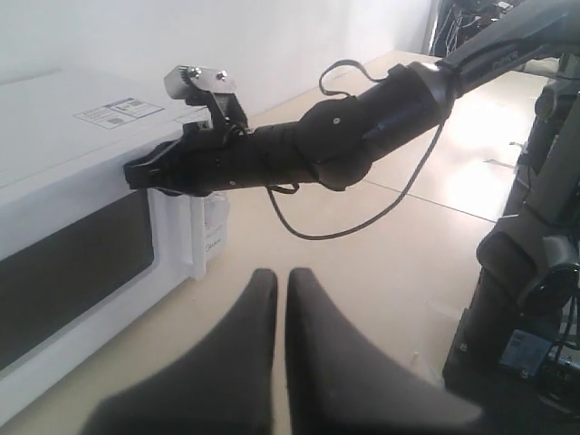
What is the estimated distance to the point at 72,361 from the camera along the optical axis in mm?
520

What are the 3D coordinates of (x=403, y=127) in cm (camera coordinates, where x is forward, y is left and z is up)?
(39.4, -10.2, 6.2)

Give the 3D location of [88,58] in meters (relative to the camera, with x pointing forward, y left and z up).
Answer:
(0.736, 0.326, 0.227)

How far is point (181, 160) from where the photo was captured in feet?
1.59

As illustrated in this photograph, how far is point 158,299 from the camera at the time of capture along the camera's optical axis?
63.2 centimetres

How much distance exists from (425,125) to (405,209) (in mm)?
517

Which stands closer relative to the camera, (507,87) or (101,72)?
(101,72)

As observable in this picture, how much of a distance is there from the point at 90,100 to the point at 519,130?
1.16 meters

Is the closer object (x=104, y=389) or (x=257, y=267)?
(x=104, y=389)

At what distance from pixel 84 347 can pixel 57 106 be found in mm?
299

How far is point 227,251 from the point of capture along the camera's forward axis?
750 mm

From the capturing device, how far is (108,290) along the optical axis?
0.54 m

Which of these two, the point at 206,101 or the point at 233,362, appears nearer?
the point at 233,362

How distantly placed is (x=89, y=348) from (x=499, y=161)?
0.99 meters

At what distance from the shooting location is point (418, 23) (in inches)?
85.99

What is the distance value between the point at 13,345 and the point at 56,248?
0.10m

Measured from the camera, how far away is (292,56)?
1.29m

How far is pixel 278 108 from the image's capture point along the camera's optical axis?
1.32 m

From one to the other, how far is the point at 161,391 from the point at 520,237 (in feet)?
1.64

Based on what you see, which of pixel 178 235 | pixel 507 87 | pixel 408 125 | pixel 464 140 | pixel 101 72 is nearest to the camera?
pixel 408 125

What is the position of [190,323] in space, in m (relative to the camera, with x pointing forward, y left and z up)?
(0.616, 0.134, -0.173)

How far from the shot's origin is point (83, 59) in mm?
730

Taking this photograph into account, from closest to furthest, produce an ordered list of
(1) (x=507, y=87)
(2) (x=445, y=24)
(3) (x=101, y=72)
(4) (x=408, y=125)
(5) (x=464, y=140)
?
(4) (x=408, y=125), (3) (x=101, y=72), (5) (x=464, y=140), (1) (x=507, y=87), (2) (x=445, y=24)
